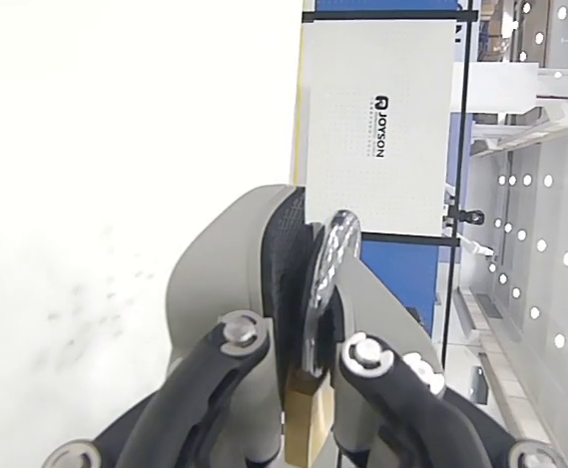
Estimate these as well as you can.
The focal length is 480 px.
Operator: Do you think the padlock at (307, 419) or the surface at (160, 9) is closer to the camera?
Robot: The padlock at (307, 419).
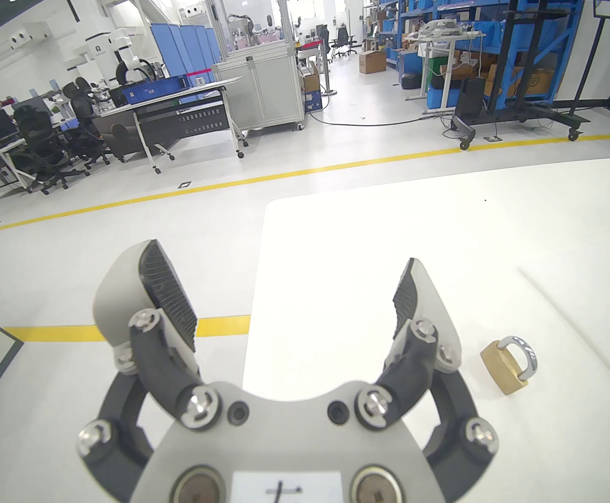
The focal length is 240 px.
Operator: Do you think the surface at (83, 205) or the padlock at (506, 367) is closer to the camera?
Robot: The padlock at (506, 367).
